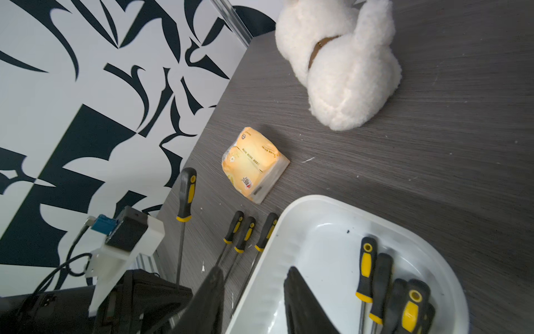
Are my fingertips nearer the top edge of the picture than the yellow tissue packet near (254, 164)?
No

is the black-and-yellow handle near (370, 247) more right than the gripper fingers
Yes

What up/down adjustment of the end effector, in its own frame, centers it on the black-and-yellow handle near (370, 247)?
7.6 centimetres down

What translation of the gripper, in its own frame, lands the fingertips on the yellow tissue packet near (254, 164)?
0.7 centimetres left, 5.7 centimetres down and 24.4 centimetres forward

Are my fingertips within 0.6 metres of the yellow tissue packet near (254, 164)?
Yes

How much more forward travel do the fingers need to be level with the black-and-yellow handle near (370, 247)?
8.6 centimetres

